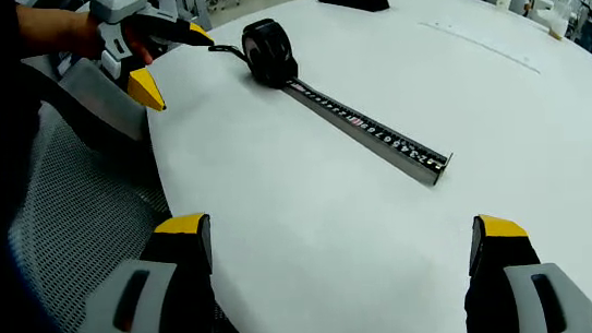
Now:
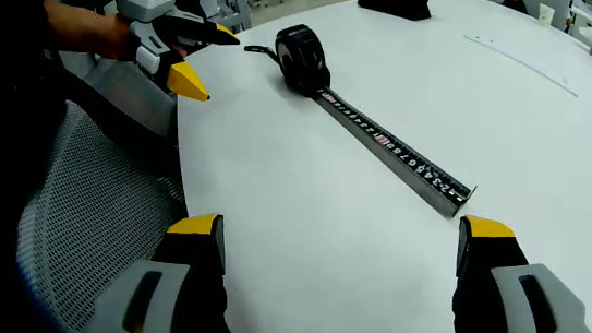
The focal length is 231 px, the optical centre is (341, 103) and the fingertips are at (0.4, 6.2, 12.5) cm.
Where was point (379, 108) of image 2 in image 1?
[350, 94]
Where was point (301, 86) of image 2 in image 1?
[269, 79]
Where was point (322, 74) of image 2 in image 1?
[289, 65]
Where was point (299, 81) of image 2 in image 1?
[267, 74]
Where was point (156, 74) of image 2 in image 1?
[119, 81]
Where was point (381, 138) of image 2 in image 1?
[354, 119]
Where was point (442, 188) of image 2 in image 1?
[419, 159]
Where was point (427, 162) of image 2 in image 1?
[402, 137]
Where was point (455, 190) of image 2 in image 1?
[433, 159]
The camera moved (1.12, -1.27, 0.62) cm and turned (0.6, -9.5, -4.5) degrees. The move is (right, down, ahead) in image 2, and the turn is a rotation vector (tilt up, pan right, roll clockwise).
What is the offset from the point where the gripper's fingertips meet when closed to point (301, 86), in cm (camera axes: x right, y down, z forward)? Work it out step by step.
In image 1: (269, 79)
Lens distortion: too large to triangulate
Estimated depth ≈ 30.9 cm
Right of the camera = (x - centre x) · depth / focal length = (301 - 341) · 30.9 / 231 = -5.4 cm
Down from the camera = (y - centre y) · depth / focal length = (86 - 103) · 30.9 / 231 = -2.3 cm
From the fingertips = (right, down, depth) - fingertips = (-5.4, -2.3, 30.9) - (0.4, 6.2, 12.5) = (-5.8, -8.5, 18.4) cm
Between the fingers? no
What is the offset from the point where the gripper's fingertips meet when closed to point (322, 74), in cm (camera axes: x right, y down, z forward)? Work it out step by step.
In image 1: (289, 65)
Lens distortion: small
Without the rotation = (289, 65) rotated by (-0.6, 9.5, 4.5) degrees = (331, 66)
Disparity in x = 331 - 322 = 9 px, too small to triangulate
Estimated depth ≈ 30.3 cm
Right of the camera = (x - centre x) · depth / focal length = (322 - 341) · 30.3 / 231 = -2.5 cm
Down from the camera = (y - centre y) · depth / focal length = (74 - 103) · 30.3 / 231 = -3.8 cm
From the fingertips = (right, down, depth) - fingertips = (-2.5, -3.8, 30.3) - (0.4, 6.2, 12.5) = (-2.9, -10.0, 17.8) cm
Between the fingers? no
